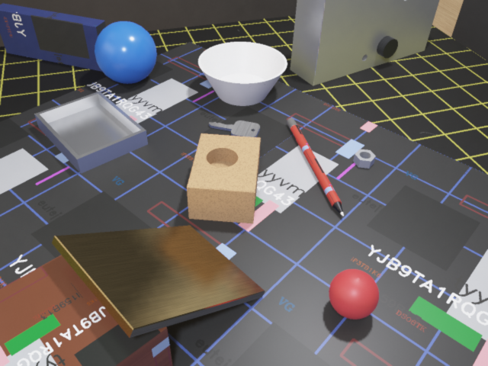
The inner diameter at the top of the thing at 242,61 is 8.7 centimeters.
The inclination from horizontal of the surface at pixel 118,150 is 90 deg.
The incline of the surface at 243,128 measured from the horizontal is 0 deg.
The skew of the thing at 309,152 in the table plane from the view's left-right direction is 76 deg.
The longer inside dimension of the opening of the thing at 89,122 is 8.1 centimeters.
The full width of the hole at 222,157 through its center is 2.5 centimeters.
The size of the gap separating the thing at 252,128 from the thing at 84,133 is 6.3 centimeters.
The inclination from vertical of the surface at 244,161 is 90 deg.
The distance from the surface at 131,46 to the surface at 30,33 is 14.9 centimeters.
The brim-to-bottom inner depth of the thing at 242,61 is 2.9 centimeters.
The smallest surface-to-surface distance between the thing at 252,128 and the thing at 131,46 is 9.7 centimeters.
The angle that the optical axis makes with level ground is 41 deg.
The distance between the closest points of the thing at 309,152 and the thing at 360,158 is 3.4 centimeters.
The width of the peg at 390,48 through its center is 2.3 centimeters.
